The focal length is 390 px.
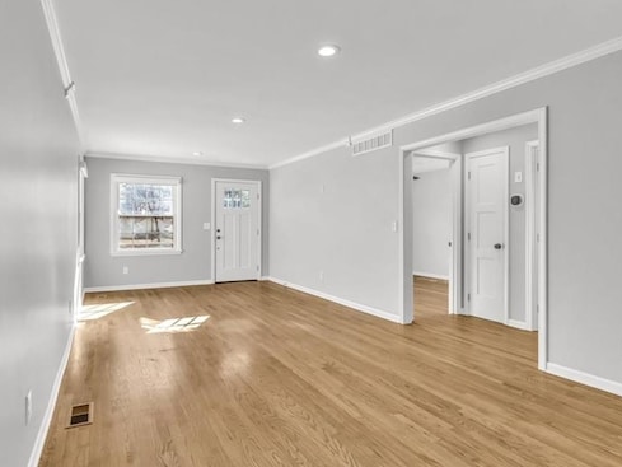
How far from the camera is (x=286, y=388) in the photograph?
110 inches

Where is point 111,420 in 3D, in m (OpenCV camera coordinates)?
(-1.21, 1.13, 2.26)

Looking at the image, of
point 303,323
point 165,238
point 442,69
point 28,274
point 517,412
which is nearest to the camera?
point 28,274

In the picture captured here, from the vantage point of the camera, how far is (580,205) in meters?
3.07

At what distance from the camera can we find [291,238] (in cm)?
726

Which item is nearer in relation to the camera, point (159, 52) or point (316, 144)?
point (159, 52)

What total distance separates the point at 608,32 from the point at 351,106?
83.2 inches

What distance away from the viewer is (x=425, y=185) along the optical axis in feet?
31.7

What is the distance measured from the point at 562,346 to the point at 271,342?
247 cm

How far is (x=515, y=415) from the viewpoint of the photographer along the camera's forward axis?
252 centimetres

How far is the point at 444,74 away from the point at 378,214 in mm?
2062

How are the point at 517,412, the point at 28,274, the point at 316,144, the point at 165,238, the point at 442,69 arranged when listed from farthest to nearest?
1. the point at 165,238
2. the point at 316,144
3. the point at 442,69
4. the point at 517,412
5. the point at 28,274

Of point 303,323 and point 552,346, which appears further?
point 303,323

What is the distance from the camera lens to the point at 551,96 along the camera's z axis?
3226 millimetres

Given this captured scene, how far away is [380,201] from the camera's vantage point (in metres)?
5.02

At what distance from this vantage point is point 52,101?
2430 mm

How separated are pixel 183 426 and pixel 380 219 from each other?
3.50 meters

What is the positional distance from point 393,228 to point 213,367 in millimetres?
2724

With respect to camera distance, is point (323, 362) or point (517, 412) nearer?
point (517, 412)

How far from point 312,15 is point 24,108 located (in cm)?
168

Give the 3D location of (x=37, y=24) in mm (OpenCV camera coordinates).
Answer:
(-1422, -1085, 1890)

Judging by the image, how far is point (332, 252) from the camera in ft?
19.7

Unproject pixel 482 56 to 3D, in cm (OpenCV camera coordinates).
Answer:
(129, -134, 302)
